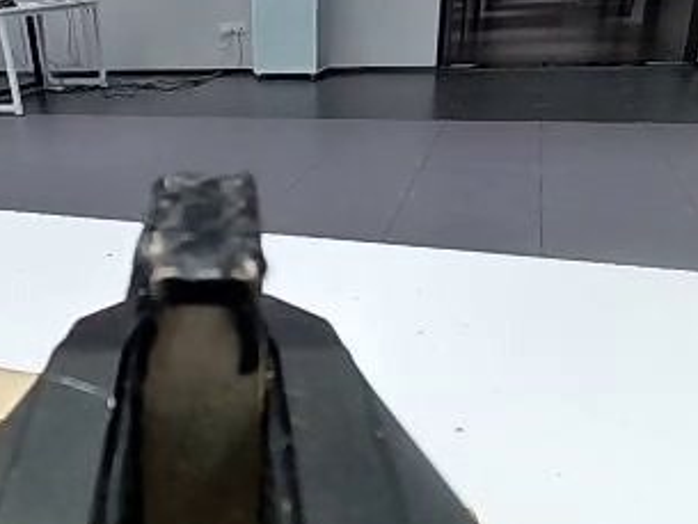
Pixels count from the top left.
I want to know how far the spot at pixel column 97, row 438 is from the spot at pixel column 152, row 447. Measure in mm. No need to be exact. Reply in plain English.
Between the spot at pixel column 97, row 438 and the spot at pixel column 152, row 447, the distance is 9 mm.
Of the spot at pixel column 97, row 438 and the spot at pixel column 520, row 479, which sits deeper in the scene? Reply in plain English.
Of the spot at pixel column 97, row 438 and the spot at pixel column 520, row 479, the more remote from the camera is the spot at pixel column 520, row 479.
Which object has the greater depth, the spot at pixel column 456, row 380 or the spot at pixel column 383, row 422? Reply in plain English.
Between the spot at pixel column 456, row 380 and the spot at pixel column 383, row 422, the one lying at greater depth is the spot at pixel column 456, row 380.
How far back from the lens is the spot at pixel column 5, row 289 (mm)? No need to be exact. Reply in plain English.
The distance between the lens and the spot at pixel column 5, row 289 is 359 mm.
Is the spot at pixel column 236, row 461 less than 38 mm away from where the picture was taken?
no
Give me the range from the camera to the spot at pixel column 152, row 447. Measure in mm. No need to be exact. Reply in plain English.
From the viewpoint of this photo, the spot at pixel column 152, row 447 is 71 mm away.
